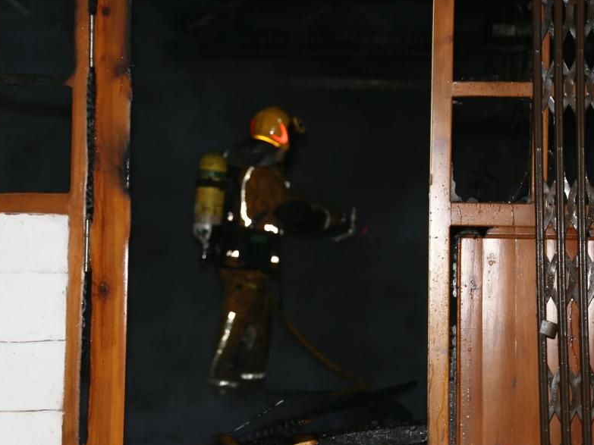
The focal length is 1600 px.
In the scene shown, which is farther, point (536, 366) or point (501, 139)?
point (501, 139)

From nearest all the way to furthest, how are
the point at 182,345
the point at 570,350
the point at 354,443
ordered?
1. the point at 570,350
2. the point at 354,443
3. the point at 182,345

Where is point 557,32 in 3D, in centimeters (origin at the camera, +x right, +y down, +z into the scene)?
(77, -56, 471)

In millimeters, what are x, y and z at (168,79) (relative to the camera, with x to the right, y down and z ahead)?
(-947, -1053, 11781)

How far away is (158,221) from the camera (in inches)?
474

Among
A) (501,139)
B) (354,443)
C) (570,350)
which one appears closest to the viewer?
(570,350)

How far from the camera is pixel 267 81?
41.9ft

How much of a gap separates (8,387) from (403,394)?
7.79m

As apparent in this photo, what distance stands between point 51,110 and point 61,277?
5.82m

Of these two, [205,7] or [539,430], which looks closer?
[539,430]

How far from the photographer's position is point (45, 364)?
15.8 feet

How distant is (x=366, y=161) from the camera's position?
13161 millimetres

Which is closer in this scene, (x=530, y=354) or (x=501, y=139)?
(x=530, y=354)

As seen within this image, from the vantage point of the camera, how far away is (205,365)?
12188 millimetres

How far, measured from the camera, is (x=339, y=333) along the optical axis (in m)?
13.0

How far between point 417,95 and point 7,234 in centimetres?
855

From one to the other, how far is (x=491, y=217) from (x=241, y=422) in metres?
6.99

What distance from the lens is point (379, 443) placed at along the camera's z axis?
256 inches

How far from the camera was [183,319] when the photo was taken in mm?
12247

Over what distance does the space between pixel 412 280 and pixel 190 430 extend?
2.59 meters

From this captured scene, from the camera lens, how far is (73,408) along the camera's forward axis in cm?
482

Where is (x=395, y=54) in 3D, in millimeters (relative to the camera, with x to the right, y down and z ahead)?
(760, -1298, 12296)

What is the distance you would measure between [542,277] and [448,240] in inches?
12.9
